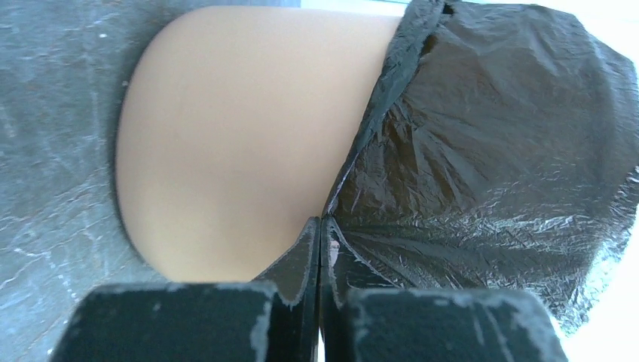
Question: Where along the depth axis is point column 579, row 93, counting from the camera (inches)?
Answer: roughly 5.5 in

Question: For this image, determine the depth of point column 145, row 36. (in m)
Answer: roughly 0.184 m

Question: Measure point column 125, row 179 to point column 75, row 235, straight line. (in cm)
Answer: roughly 3.5 cm

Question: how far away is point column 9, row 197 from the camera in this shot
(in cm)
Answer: roughly 12.0 cm

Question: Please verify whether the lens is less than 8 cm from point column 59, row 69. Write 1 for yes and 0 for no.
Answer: 0

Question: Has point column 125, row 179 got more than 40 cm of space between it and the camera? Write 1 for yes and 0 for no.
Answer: 0

